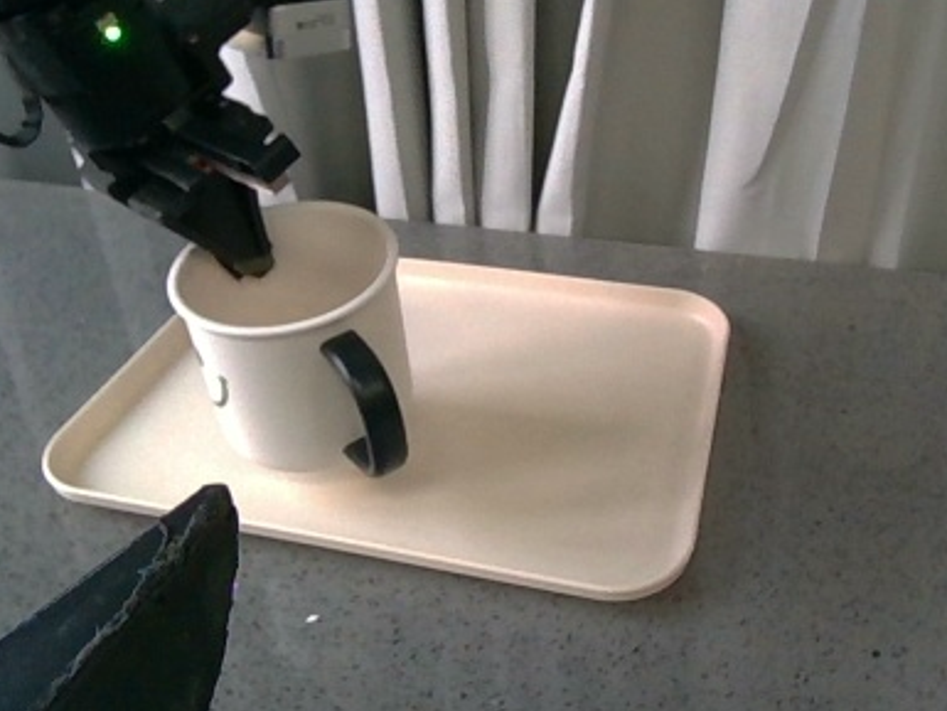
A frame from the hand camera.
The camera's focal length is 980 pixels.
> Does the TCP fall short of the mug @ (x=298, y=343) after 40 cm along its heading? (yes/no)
No.
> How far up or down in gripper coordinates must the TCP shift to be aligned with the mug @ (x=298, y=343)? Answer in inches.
Down 5.4 in.
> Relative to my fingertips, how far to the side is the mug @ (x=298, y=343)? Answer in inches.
Left 4.4 in.
